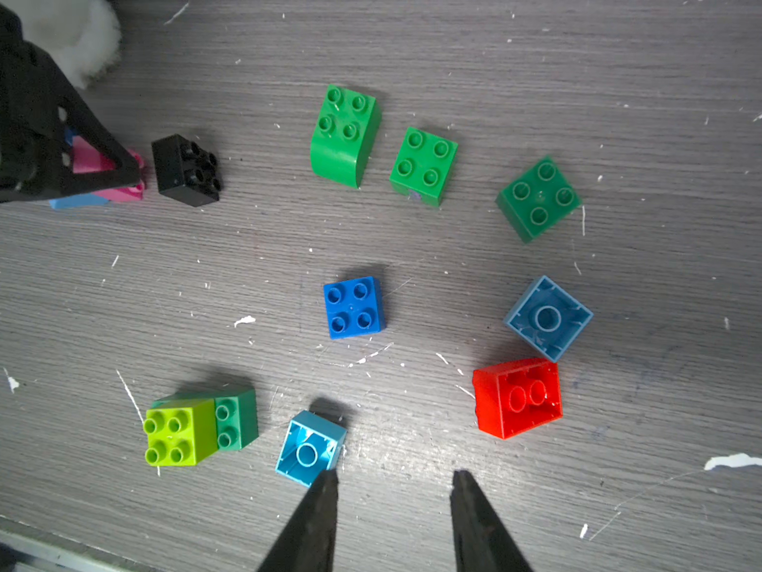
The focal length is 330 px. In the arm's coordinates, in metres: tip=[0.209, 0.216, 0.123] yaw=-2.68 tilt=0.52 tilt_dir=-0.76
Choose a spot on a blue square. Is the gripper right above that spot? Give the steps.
Blue square: pixel (547, 316)
Going straight down, the gripper lands at: (437, 389)
Gap right in the picture ≈ 0.062 m
Gap up in the picture ≈ 0.043 m
Picture right, in the arm's axes = (cos(yaw), sin(yaw)) = (cos(-2.68), sin(-2.68)) = (-0.895, -0.445)
Picture up, in the arm's axes = (-sin(yaw), cos(yaw)) = (0.445, -0.895)
Move = gap right · picture right + gap up · picture up = 0.062 · (-0.895, -0.445) + 0.043 · (0.445, -0.895) = (-0.036, -0.066) m
Target = tip + move = (0.209, 0.216) + (-0.036, -0.066) = (0.173, 0.150) m
Length of the move = √((-0.036)² + (-0.066)²) = 0.075 m
Lined up (within 0.02 m)? 0.075 ≥ 0.02, so no
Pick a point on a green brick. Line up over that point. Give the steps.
Green brick: pixel (425, 154)
Going straight down, the gripper lands at: (437, 389)
Gap right in the picture ≈ -0.006 m
Gap up in the picture ≈ 0.129 m
Picture right, in the arm's axes = (cos(yaw), sin(yaw)) = (cos(-2.68), sin(-2.68)) = (-0.895, -0.445)
Picture up, in the arm's axes = (-sin(yaw), cos(yaw)) = (0.445, -0.895)
Move = gap right · picture right + gap up · picture up = -0.006 · (-0.895, -0.445) + 0.129 · (0.445, -0.895) = (0.063, -0.113) m
Target = tip + move = (0.209, 0.216) + (0.063, -0.113) = (0.272, 0.103) m
Length of the move = √(0.063² + (-0.113)²) = 0.129 m
Lined up already (within 0.02 m)? 0.129 ≥ 0.02, so no
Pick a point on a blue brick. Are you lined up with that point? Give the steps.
Blue brick: pixel (314, 439)
Going straight down, the gripper lands at: (437, 389)
Gap right in the picture ≈ -0.072 m
Gap up in the picture ≈ -0.028 m
Picture right, in the arm's axes = (cos(yaw), sin(yaw)) = (cos(-2.68), sin(-2.68)) = (-0.895, -0.445)
Picture up, in the arm's axes = (-sin(yaw), cos(yaw)) = (0.445, -0.895)
Move = gap right · picture right + gap up · picture up = -0.072 · (-0.895, -0.445) + (-0.028) · (0.445, -0.895) = (0.052, 0.057) m
Target = tip + move = (0.209, 0.216) + (0.052, 0.057) = (0.261, 0.273) m
Length of the move = √(0.052² + 0.057²) = 0.077 m
Lined up (within 0.02 m)? 0.077 ≥ 0.02, so no
